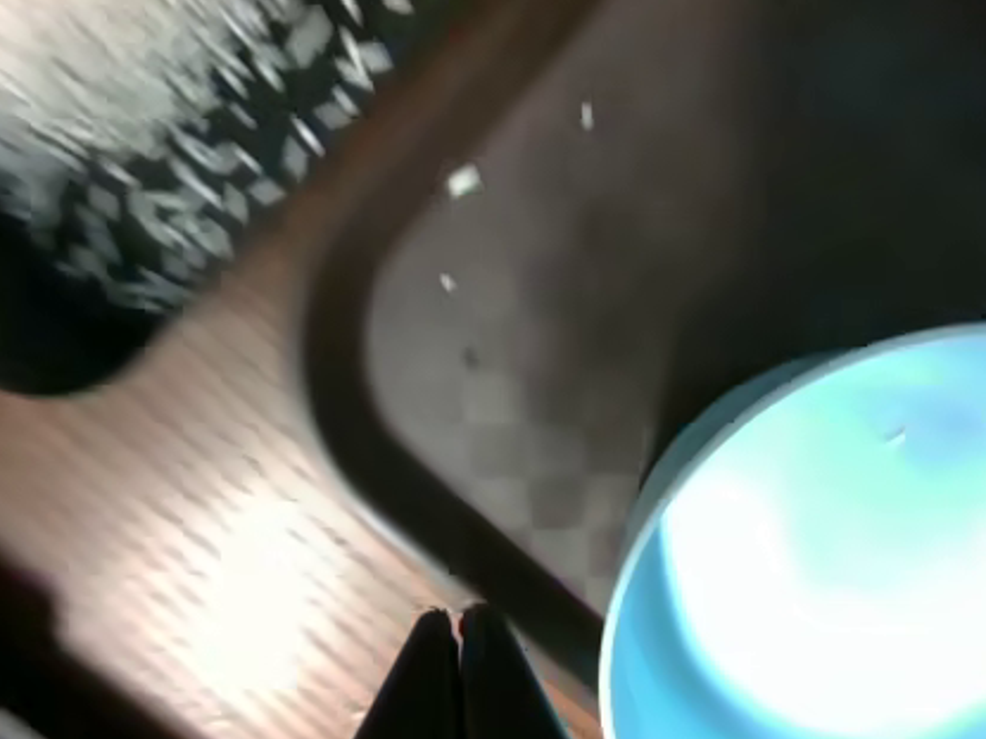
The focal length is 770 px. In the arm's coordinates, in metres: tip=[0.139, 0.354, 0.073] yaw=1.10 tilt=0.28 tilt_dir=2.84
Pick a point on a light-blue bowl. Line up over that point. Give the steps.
Light-blue bowl: at (877, 538)
Spot straight below the gripper: (460, 490)
Error right in the image ≈ 0.093 m
Error up in the image ≈ -0.008 m
Image right, in the arm's axes = (cos(yaw), sin(yaw)) = (cos(1.10), sin(1.10)) = (0.454, 0.891)
Image up, in the arm's axes = (-sin(yaw), cos(yaw)) = (-0.891, 0.454)
Move = error right × image right + error up × image up = 0.093 × (0.454, 0.891) + (-0.008) × (-0.891, 0.454) = (0.049, 0.079) m
New position = tip + move = (0.139, 0.354) + (0.049, 0.079) = (0.188, 0.433) m
Distance to move = √(0.049² + 0.079²) = 0.093 m
Lined up already (within 0.02 m)? 0.093 ≥ 0.02, so no
